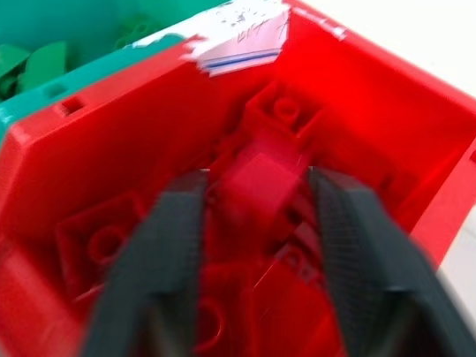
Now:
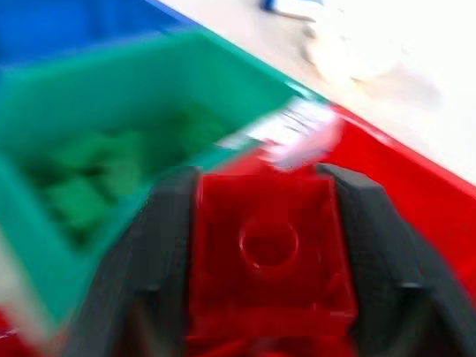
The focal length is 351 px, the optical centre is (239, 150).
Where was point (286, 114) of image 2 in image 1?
[225, 8]
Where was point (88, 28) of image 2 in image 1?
out of view
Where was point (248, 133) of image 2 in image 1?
[173, 31]
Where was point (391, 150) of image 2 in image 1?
[346, 45]
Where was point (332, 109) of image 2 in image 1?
[281, 1]
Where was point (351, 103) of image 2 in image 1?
[327, 12]
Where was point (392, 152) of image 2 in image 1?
[347, 46]
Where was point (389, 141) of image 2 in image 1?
[344, 35]
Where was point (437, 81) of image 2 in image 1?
out of view
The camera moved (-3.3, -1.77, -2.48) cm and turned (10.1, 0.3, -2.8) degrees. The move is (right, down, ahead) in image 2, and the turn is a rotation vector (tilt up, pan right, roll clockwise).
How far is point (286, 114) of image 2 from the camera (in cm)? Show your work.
Match in image 1: (225, 8)
Lens distortion: small
Corrected for the turn = (225, 8) rotated by (-10.1, -0.3, 2.8) degrees = (229, 75)
Shift in x = 229 - 286 = -57 px
Pixels from centre = 229 - 239 = -10 px
Depth = (focal length * move right - pixels from centre * move ahead) / shift = (351 * (-3.3) - (-10) * (-2.48)) / (-57) = (-1158.3 - 24.8) / (-57) = -1183.1 / (-57) = 20.8 cm
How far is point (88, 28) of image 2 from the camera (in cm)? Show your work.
Match in image 1: out of view, so can't triangulate
Depth ≈ 32.0 cm
